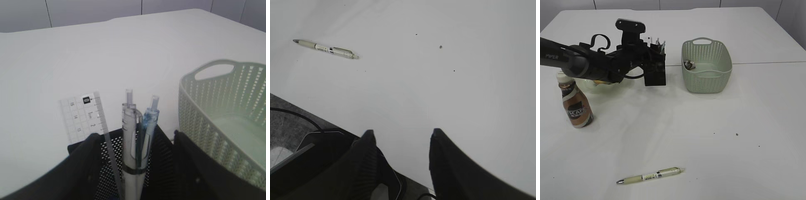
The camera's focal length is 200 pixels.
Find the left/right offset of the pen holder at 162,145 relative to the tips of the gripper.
Estimate: 0.020 meters right.

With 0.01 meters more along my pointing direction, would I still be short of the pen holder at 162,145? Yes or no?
yes

